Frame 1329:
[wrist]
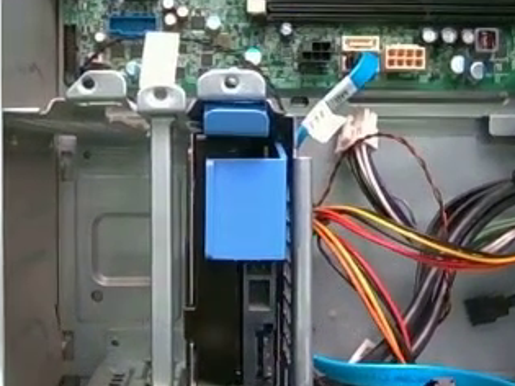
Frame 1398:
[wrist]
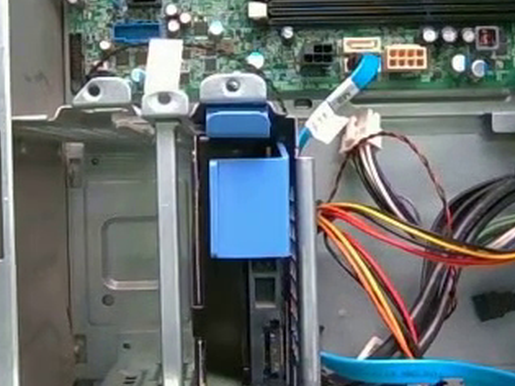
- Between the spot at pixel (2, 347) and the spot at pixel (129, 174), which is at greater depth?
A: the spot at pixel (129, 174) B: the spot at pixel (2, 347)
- A
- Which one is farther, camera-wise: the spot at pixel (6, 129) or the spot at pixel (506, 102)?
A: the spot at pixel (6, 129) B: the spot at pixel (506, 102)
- B
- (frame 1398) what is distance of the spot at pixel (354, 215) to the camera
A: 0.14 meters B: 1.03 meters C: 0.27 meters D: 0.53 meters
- C
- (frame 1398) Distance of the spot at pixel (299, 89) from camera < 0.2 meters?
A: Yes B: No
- B
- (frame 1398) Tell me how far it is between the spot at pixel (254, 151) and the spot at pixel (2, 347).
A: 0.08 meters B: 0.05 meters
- A
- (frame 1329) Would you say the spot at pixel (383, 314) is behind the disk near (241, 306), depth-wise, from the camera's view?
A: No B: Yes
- B
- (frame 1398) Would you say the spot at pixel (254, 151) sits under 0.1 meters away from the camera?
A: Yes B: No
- B
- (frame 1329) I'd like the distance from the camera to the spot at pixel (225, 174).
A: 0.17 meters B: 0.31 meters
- A
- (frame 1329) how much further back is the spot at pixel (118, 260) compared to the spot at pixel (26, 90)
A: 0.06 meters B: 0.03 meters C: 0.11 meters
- A
